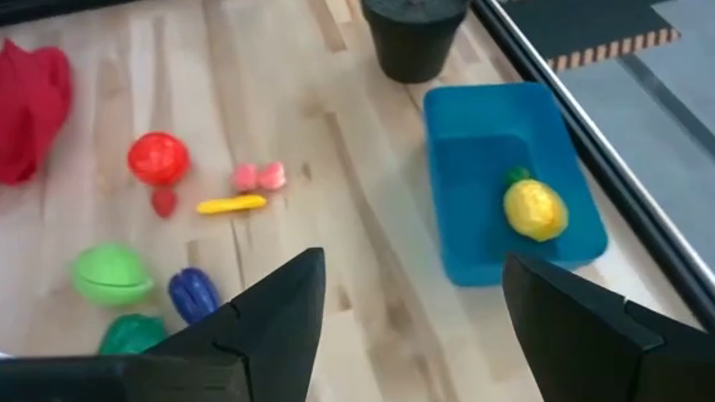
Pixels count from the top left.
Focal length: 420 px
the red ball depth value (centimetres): 39.5
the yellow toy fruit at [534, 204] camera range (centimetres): 35.7
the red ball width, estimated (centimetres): 5.4
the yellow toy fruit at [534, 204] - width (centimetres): 5.8
